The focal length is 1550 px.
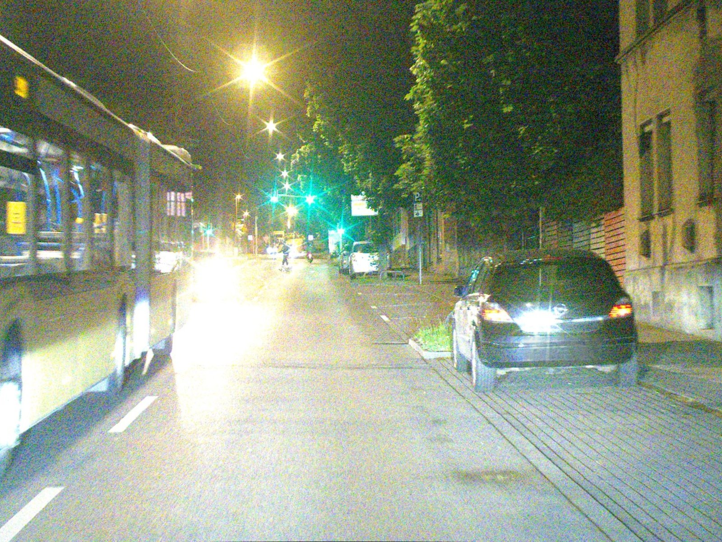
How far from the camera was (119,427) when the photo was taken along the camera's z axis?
43.5 ft

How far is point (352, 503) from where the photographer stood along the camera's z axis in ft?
31.0

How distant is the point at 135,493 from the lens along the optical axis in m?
9.80

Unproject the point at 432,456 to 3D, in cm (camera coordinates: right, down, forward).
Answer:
(53, 137, 1153)

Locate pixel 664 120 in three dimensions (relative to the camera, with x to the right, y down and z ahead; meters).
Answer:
(5.06, -2.50, 25.89)

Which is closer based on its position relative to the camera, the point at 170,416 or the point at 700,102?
the point at 170,416

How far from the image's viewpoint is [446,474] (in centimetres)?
1066

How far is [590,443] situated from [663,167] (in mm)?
15121

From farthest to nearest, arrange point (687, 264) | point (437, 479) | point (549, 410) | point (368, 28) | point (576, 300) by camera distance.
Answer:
point (368, 28)
point (687, 264)
point (576, 300)
point (549, 410)
point (437, 479)

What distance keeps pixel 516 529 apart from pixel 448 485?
173cm

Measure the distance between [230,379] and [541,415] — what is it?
5046 millimetres

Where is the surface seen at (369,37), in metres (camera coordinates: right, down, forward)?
(0.31, -8.11, 54.15)

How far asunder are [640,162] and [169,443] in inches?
675

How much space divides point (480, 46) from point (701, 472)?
1211 cm

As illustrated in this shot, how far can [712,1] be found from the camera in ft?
73.2

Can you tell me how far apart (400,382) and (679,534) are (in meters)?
9.47

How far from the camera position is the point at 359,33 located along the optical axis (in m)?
54.2

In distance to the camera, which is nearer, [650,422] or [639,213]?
[650,422]

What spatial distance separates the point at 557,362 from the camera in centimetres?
1552

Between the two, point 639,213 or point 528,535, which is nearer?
point 528,535

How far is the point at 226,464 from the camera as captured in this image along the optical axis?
11.1 m

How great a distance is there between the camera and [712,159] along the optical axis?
896 inches

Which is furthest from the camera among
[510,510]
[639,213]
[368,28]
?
[368,28]
